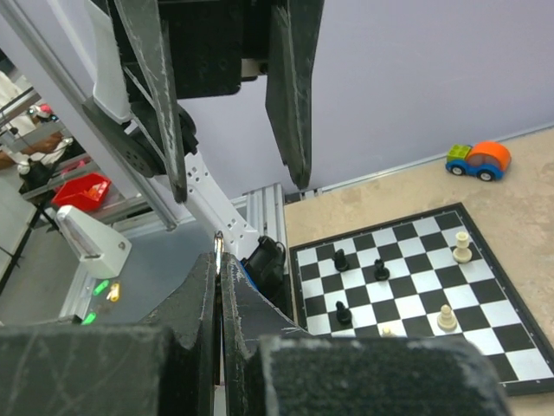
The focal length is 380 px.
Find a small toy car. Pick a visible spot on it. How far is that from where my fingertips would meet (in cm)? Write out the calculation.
Where the fingertips would meet: pixel (217, 280), depth ≈ 14.8 cm
Small toy car: pixel (481, 160), depth ≈ 67.6 cm
Forward = object depth − fingertip depth = 67.6 − 14.8 = 52.8 cm
Right of the fingertips ≈ 47.3 cm
Down from the fingertips ≈ -12.1 cm
Straight-line distance = √(forward² + right² + down²) = √(52.8² + 47.3² + (-12.1)²) = 71.9 cm
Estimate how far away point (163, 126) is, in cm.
14.8
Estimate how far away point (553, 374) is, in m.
0.45
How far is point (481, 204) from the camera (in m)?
0.66
